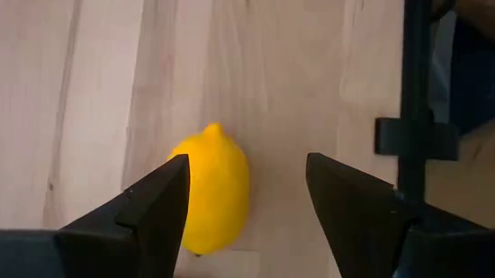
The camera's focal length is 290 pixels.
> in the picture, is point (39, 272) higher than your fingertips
no
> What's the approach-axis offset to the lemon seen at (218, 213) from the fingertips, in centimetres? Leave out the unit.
2.6
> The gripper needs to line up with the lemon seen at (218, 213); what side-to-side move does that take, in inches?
left 0.4
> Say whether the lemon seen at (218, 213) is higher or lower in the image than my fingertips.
lower
